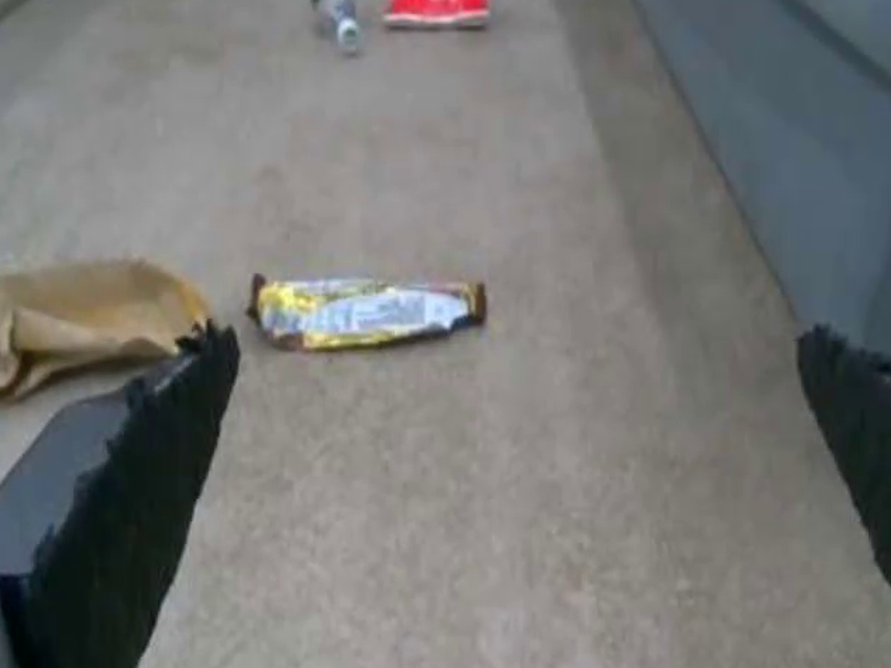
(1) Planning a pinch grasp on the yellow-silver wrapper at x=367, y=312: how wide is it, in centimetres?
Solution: 6.2 centimetres.
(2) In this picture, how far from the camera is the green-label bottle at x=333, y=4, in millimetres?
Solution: 1004 millimetres.
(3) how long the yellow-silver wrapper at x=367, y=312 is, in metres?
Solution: 0.200 metres.
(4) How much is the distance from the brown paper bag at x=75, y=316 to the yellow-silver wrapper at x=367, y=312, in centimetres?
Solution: 22.7 centimetres.
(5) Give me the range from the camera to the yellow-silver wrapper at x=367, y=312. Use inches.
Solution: 22.8 inches.
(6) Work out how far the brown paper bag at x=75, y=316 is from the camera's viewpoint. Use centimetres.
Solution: 53.4 centimetres.
